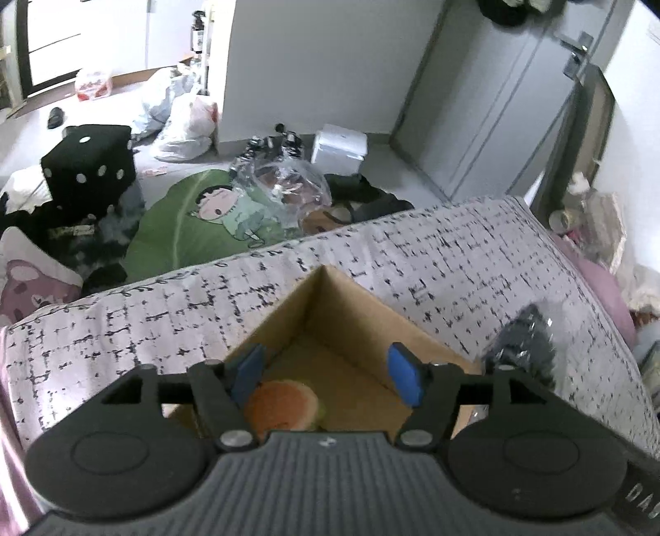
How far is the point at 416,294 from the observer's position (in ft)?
1.131

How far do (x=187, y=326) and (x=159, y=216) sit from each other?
787mm

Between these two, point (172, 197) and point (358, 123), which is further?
point (358, 123)

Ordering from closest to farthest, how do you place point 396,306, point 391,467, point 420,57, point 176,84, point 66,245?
point 391,467
point 396,306
point 66,245
point 176,84
point 420,57

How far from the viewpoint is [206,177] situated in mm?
1033

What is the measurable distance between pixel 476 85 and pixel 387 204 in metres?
0.666

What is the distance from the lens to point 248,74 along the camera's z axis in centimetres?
91.2

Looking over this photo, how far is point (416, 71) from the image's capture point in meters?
1.189

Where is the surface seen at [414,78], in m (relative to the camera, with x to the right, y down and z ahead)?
(0.426, -0.955, 1.222)

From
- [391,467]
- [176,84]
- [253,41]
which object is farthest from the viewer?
[176,84]

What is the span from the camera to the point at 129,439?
0.166 ft

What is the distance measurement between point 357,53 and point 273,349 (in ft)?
4.100

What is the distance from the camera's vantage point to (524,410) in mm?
61

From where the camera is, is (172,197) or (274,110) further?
(274,110)

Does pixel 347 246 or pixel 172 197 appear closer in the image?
pixel 347 246

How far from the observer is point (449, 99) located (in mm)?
1122

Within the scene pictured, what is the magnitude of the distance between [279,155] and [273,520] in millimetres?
1137

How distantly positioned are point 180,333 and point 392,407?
0.665 ft

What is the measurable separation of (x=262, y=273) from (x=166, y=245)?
66.3 centimetres

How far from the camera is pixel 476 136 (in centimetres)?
107.5

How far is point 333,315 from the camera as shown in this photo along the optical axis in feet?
0.822

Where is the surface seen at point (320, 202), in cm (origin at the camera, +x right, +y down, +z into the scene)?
(-2.2, -25.1, 103.3)

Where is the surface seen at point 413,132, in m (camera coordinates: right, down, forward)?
(0.430, -0.707, 1.365)
